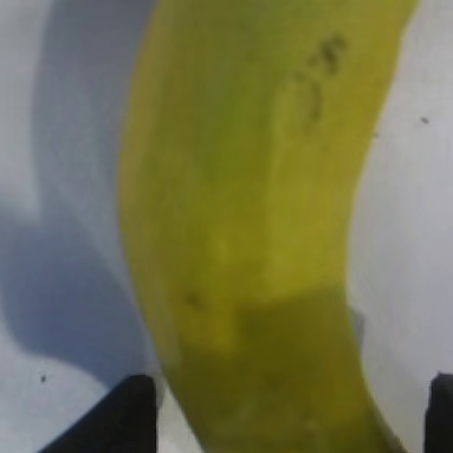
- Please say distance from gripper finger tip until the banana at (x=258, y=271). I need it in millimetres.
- Estimated at 51 mm.
